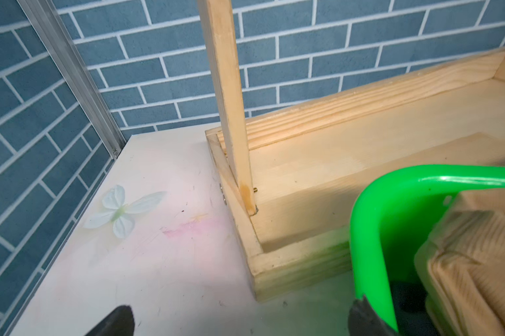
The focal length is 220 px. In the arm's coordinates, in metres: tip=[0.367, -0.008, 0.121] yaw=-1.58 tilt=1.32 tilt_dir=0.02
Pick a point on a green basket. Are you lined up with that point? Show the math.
Green basket: pixel (402, 203)
Where the gripper would land if lowered vertically: below the image
Error right in the image ≈ 0.104 m
Error up in the image ≈ 0.060 m
Image right, in the arm's axes = (cos(yaw), sin(yaw)) = (cos(-1.58), sin(-1.58)) = (-0.009, -1.000)
Image up, in the arm's axes = (-sin(yaw), cos(yaw)) = (1.000, -0.009)
Move = error right × image right + error up × image up = 0.104 × (-0.009, -1.000) + 0.060 × (1.000, -0.009) = (0.059, -0.105) m
New position = tip + move = (0.367, -0.008) + (0.059, -0.105) = (0.426, -0.113) m
Distance to move = √(0.059² + (-0.105)²) = 0.120 m
Lined up (within 0.02 m)? 0.120 ≥ 0.02, so no
